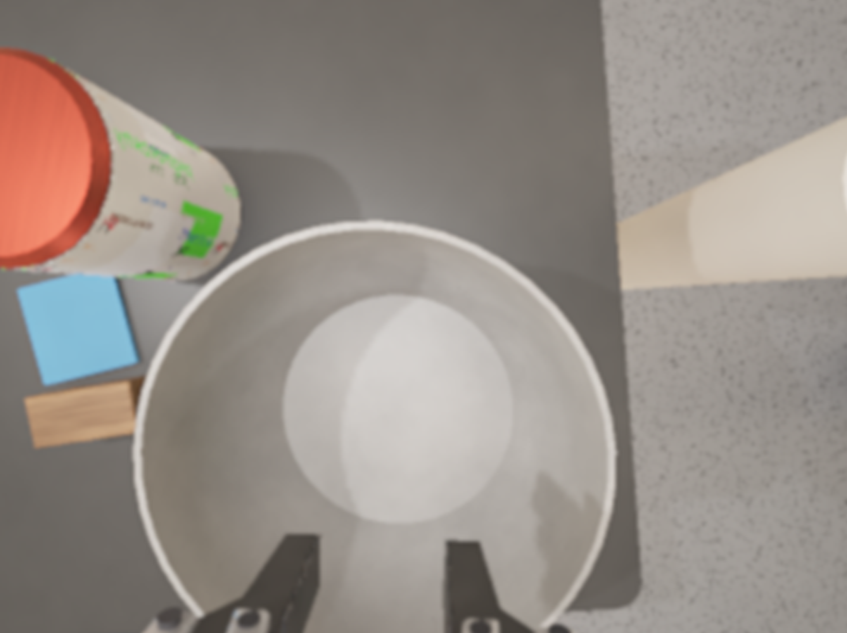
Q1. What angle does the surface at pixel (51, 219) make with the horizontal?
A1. 1°

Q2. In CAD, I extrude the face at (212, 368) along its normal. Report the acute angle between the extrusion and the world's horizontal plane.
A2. 9°

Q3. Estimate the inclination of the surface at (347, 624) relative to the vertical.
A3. 6°

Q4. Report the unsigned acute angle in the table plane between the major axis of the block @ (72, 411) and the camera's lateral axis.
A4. 9°

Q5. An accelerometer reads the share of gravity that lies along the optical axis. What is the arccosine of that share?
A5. 4°

